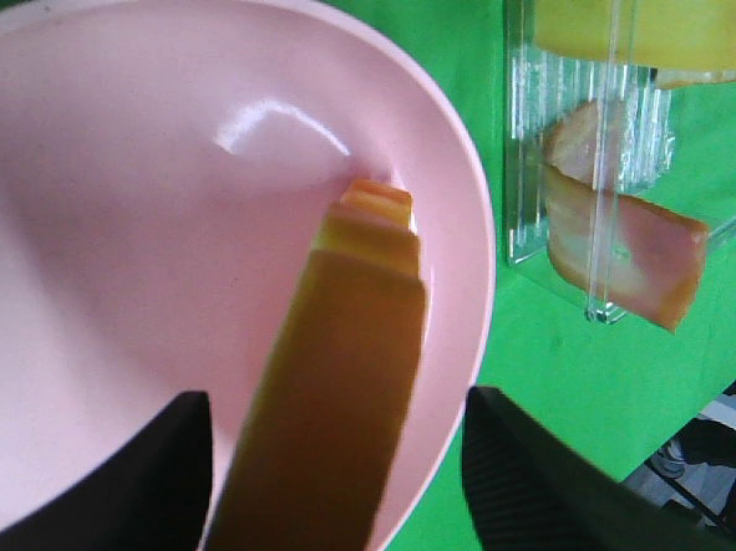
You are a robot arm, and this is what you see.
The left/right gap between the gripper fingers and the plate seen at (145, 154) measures 1.8in left.
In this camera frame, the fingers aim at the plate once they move up.
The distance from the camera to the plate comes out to 5.9in.
